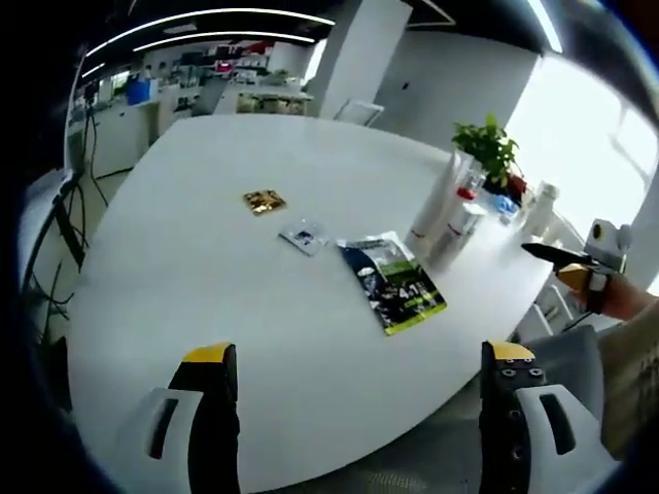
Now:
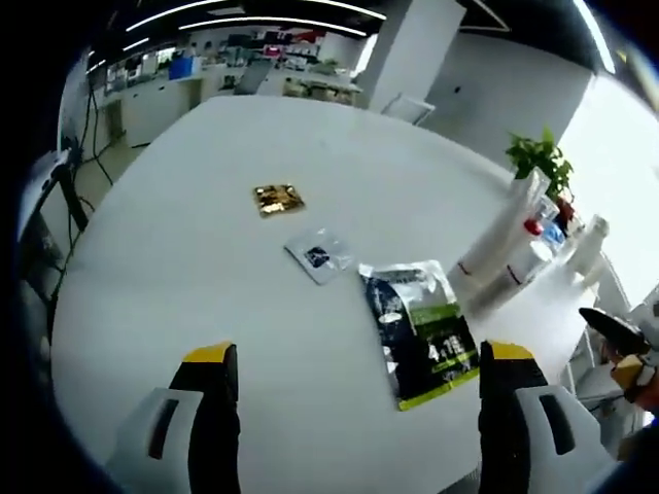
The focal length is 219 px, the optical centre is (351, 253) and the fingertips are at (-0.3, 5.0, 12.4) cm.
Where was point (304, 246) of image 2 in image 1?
[293, 231]
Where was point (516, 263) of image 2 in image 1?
[454, 221]
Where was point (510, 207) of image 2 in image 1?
[440, 180]
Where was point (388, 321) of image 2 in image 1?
[365, 274]
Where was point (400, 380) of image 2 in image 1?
[382, 313]
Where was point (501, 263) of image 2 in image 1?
[444, 224]
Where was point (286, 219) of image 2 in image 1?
[274, 215]
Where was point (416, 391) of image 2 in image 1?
[397, 321]
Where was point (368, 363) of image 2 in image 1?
[354, 305]
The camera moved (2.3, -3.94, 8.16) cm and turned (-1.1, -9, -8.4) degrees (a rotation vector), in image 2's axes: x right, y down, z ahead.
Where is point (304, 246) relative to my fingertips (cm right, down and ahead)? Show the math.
Match in image 1: (293, 231)
Lens distortion: small
Corrected for the turn = (293, 231) rotated by (1.1, 9, 8.4) degrees = (332, 222)
Shift in x = 332 - 304 = 28 px
Pixels from centre = 332 - 351 = -19 px
Depth = (focal length * move right - pixels from centre * move ahead) / shift = (219 * 2.3 - (-19) * 8.16) / 28 = (503.7 - (-155.04)) / 28 = 658.74 / 28 = 23.5 cm
Right of the camera ~ -5.2 cm
Down from the camera ~ -0.7 cm
From the fingertips = (right, down, depth) - fingertips = (-5.2, -0.7, 23.5) - (-0.3, 5.0, 12.4) = (-4.9, -5.7, 11.1) cm
If I closed now, would that point be between the fingertips? no
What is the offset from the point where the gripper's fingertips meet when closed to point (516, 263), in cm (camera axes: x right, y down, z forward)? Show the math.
Match in image 1: (454, 221)
Lens distortion: too large to triangulate
Depth by eye ~ 18.9 cm
Right of the camera ~ 18.0 cm
Down from the camera ~ 1.2 cm
From the fingertips = (right, down, depth) - fingertips = (18.0, 1.2, 18.9) - (-0.3, 5.0, 12.4) = (18.3, -3.8, 6.5) cm
If I closed now, would that point be between the fingertips? no
